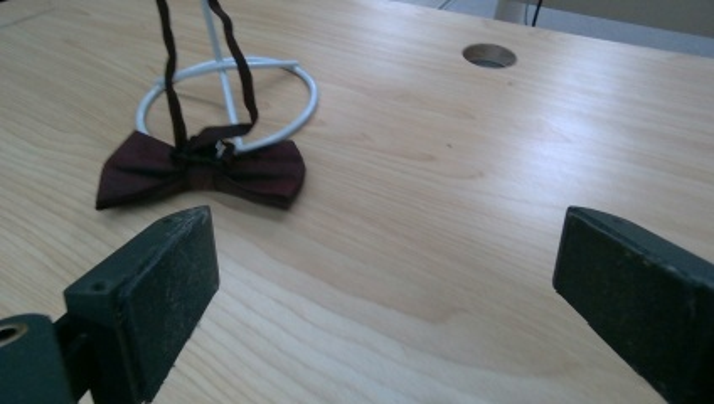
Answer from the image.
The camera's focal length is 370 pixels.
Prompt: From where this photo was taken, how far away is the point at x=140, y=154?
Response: Maybe 21.8 cm.

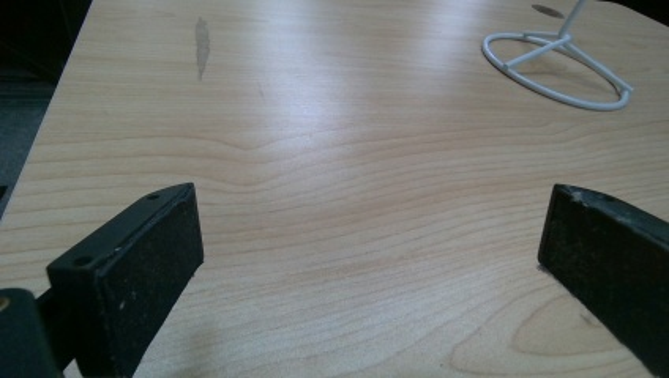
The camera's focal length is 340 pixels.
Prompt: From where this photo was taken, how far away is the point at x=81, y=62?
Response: Maybe 20.4 cm.

